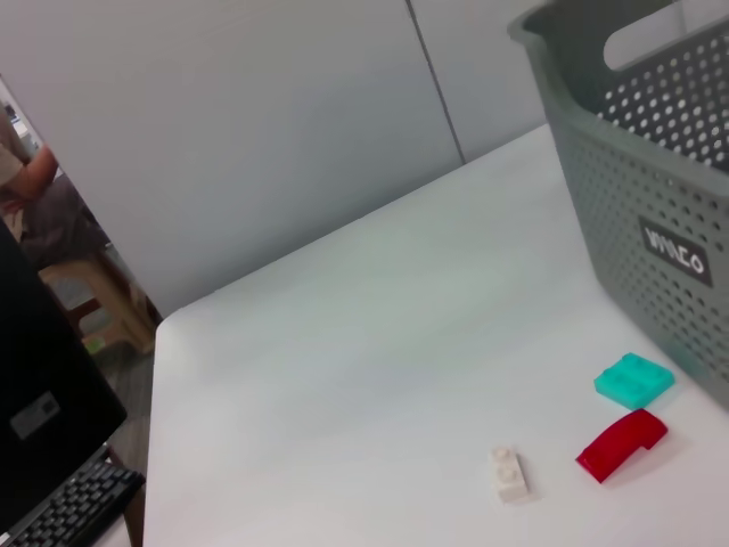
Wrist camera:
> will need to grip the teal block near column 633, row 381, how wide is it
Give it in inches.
roughly 1.3 in
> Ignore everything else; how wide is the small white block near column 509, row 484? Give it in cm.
Somewhere near 1.6 cm.
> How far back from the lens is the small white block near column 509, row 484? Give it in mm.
Roughly 379 mm from the viewpoint.
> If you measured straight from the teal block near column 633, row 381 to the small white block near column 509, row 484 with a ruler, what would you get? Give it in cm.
They're about 9.3 cm apart.
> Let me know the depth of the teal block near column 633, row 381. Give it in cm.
It's 39.6 cm away.
